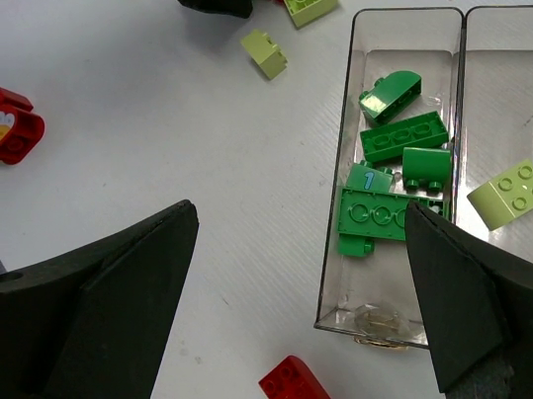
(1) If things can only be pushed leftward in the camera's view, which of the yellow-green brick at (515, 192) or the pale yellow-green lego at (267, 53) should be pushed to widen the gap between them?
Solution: the pale yellow-green lego
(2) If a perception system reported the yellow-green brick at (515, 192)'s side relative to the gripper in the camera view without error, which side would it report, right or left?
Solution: right
